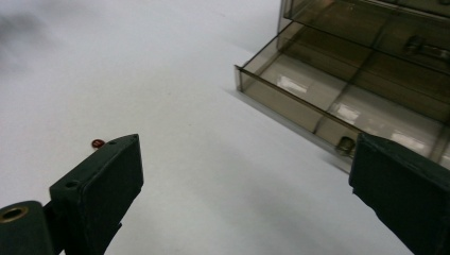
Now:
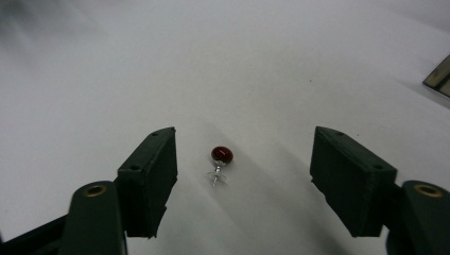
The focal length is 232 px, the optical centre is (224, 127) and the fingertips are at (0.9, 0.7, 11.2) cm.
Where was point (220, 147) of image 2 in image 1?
[97, 139]
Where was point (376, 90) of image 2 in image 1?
[207, 95]
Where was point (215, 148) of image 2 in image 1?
[94, 140]
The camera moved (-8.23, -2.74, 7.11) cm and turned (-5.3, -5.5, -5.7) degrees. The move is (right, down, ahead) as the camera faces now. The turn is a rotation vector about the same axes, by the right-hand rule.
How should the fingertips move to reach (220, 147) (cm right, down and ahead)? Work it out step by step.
Same point in image 1: (97, 139)
Lens distortion: small
With the camera's turn undone = (97, 139) rotated by (5.3, 5.5, 5.7) degrees = (125, 106)
Parallax in x = 125 - 220 = -95 px
Pixels from centre = 125 - 224 = -99 px
Depth = (focal length × move right - pixels from centre × move ahead) / parallax = (232 × (-8.23) - (-99) × 7.11) / (-95) = (-1909.36 - (-703.89)) / (-95) = -1205.47 / (-95) = 12.7 cm
Right of the camera = (x - centre x) × depth / focal length = (220 - 224) × 12.7 / 232 = -0.2 cm
Down from the camera = (y - centre y) × depth / focal length = (147 - 127) × 12.7 / 232 = 1.1 cm
Offset = (right, down, depth) - fingertips = (-0.2, 1.1, 12.7) - (0.9, 0.7, 11.2) = (-1.1, 0.4, 1.5) cm
Would closing now pinch that exact spot? maybe
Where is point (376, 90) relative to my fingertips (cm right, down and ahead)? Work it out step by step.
Same point in image 1: (207, 95)
Lens distortion: small
With the camera's turn undone = (207, 95) rotated by (5.3, 5.5, 5.7) degrees = (234, 72)
Parallax in x = 234 - 376 = -142 px
Pixels from centre = 234 - 224 = 10 px
Depth = (focal length × move right - pixels from centre × move ahead) / parallax = (232 × (-8.23) - 10 × 7.11) / (-142) = (-1909.36 - 71.1) / (-142) = -1980.46 / (-142) = 13.9 cm
Right of the camera = (x - centre x) × depth / focal length = (376 - 224) × 13.9 / 232 = 9.1 cm
Down from the camera = (y - centre y) × depth / focal length = (90 - 127) × 13.9 / 232 = -2.2 cm
Offset = (right, down, depth) - fingertips = (9.1, -2.2, 13.9) - (0.9, 0.7, 11.2) = (8.2, -2.9, 2.7) cm
Would closing now pinch that exact spot? no
